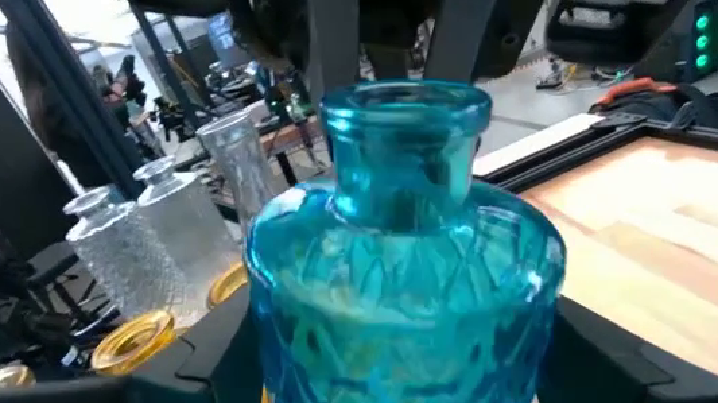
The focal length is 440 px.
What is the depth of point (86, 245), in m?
0.330
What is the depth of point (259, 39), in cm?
14.9
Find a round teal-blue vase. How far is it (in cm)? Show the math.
Pixel: (406, 260)
Endpoints: (251, 283), (561, 283)
Size in pixels = 561 - 251 = 310 px
True size ≈ 6.2 cm
Distance from the camera = focal length × true size / size in pixels = 440 × 6.2 / 310 = 8.8 cm
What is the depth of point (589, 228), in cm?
53.7
